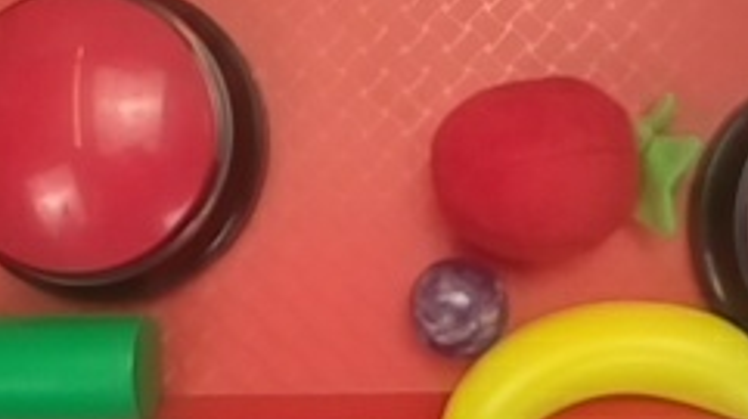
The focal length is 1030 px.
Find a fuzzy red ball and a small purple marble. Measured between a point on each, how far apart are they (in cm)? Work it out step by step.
Fuzzy red ball: pixel (538, 162), depth ≈ 24.3 cm
Small purple marble: pixel (454, 308), depth ≈ 25.8 cm
Offset across the image ≈ 4.1 cm
Depth offset = 25.8 - 24.3 = 1.5 cm
Distance = √(offset across the image² + depth offset²) = √(4.1² + 1.5²) = 4.4 cm
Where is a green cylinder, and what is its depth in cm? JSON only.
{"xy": [32, 367], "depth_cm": 25.1}
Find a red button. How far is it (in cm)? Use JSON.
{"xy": [91, 135], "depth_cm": 24.1}
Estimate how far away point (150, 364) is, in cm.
26.2
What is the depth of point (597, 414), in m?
0.265
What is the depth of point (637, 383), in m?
0.258
